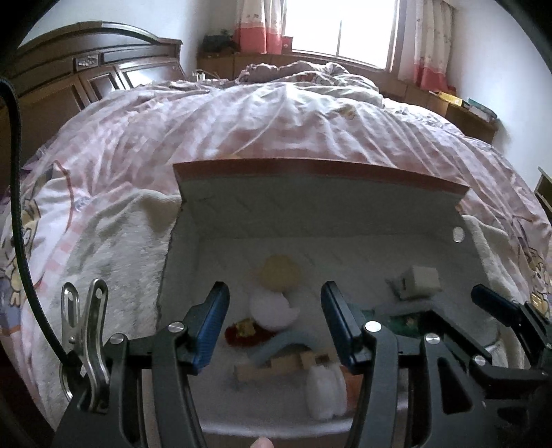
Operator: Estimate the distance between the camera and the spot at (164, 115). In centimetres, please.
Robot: ~41.1 centimetres.
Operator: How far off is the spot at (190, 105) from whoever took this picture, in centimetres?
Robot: ~43.9 centimetres.
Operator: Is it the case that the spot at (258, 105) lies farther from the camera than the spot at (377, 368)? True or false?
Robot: True.
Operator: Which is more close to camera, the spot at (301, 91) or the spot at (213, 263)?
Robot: The spot at (213, 263).
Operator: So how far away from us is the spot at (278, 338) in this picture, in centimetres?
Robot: ~13.5 centimetres.
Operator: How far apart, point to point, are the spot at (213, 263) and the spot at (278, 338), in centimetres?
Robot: ~9.0 centimetres.
